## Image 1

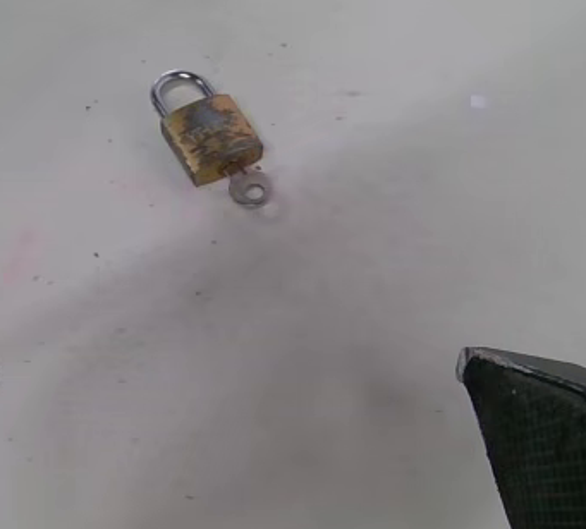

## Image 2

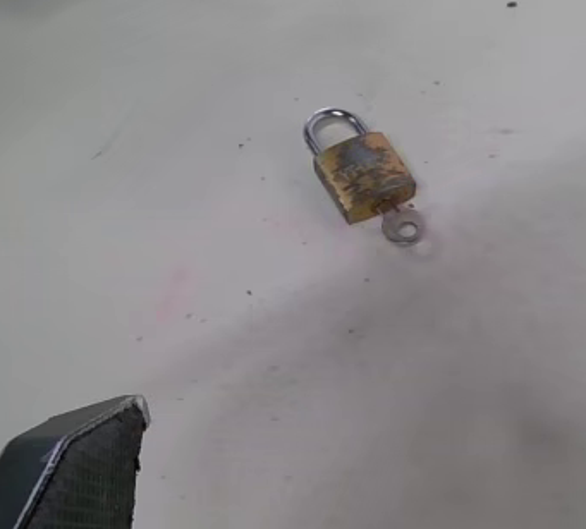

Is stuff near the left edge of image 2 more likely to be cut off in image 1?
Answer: yes
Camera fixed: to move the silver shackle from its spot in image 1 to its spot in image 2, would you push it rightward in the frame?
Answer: yes
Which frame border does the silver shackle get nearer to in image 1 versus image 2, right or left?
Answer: left
